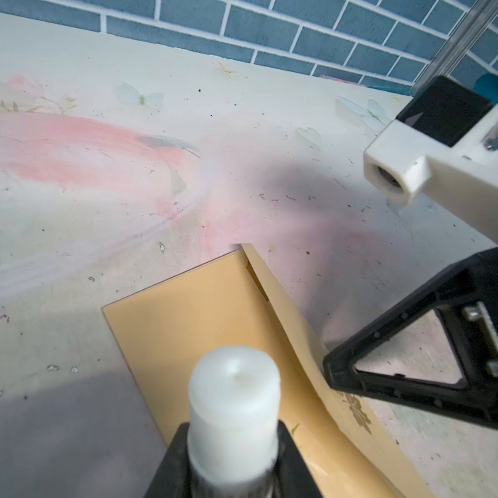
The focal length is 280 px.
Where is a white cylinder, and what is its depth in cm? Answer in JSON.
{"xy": [235, 381], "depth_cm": 6.5}
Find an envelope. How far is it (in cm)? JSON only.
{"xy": [221, 305], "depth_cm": 17.9}
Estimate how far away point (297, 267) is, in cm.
21.8
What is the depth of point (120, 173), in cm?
21.3
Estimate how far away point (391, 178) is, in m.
0.147
